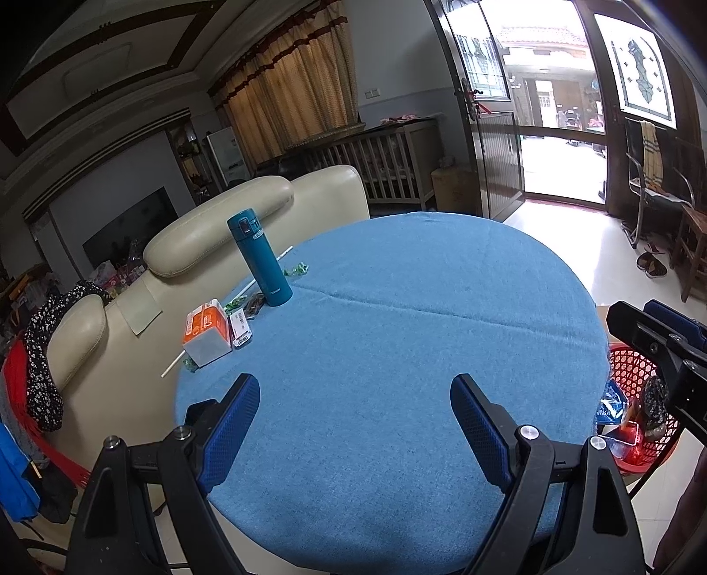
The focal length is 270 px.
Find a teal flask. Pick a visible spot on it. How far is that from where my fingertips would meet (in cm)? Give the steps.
Where the fingertips would meet: at (352, 375), depth ≈ 13.1 cm
Teal flask: at (261, 259), depth ≈ 50.7 cm
Forward = object depth - fingertip depth = 50.7 - 13.1 = 37.6 cm
Right of the fingertips ≈ -17.9 cm
Down from the fingertips ≈ -12.4 cm
Straight-line distance = sqrt(forward^2 + right^2 + down^2) = sqrt(37.6^2 + (-17.9)^2 + (-12.4)^2) = 43.5 cm
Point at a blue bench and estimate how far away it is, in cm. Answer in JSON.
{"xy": [420, 319], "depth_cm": 41.6}
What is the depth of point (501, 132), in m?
1.42
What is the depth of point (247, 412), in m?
0.10
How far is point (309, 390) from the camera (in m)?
0.36
